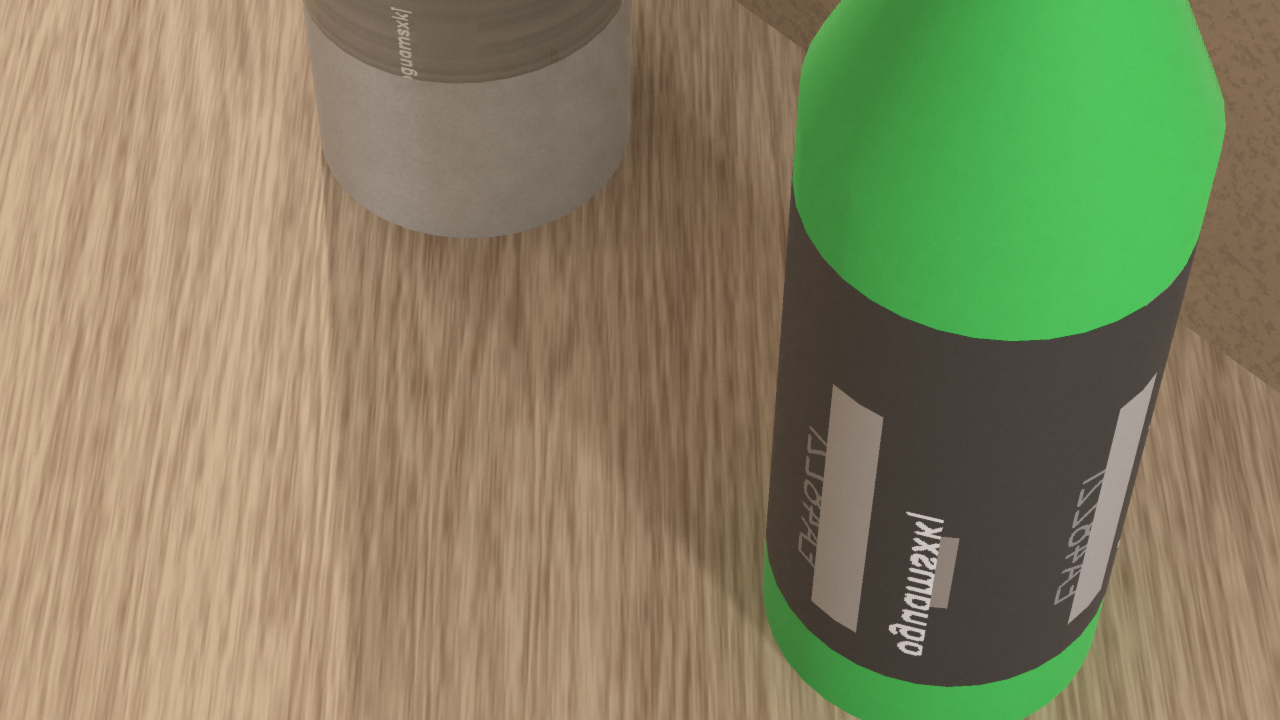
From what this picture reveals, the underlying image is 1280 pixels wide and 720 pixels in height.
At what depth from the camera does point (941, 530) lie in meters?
0.354

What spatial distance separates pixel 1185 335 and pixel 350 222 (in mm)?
155

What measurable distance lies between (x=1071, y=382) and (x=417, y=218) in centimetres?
16.8

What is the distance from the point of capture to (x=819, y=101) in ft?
1.048

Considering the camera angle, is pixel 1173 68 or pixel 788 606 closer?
pixel 1173 68

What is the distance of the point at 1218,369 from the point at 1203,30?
6.9 cm

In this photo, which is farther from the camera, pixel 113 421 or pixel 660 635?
pixel 113 421

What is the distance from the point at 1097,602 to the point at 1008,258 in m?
0.099

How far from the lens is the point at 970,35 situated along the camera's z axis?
298mm

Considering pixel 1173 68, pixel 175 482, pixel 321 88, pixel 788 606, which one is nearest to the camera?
pixel 1173 68

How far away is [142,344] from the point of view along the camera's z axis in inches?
17.61

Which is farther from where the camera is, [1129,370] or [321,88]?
[321,88]

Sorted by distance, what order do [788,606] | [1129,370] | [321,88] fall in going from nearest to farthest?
[1129,370], [788,606], [321,88]

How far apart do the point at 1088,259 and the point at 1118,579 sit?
0.119 m

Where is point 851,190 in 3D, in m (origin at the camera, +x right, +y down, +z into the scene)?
(0.027, -0.021, 0.315)

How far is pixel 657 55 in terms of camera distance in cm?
49.5

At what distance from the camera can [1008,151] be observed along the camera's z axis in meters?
0.302

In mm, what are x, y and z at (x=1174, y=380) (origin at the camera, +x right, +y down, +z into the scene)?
(95, 4, 443)

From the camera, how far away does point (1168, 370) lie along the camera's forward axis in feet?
1.458

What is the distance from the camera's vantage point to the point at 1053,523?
355mm

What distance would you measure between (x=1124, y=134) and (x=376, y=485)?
0.556ft

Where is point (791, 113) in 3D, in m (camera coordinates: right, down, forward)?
(0.029, -0.048, 0.485)

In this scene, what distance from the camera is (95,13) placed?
1.649ft
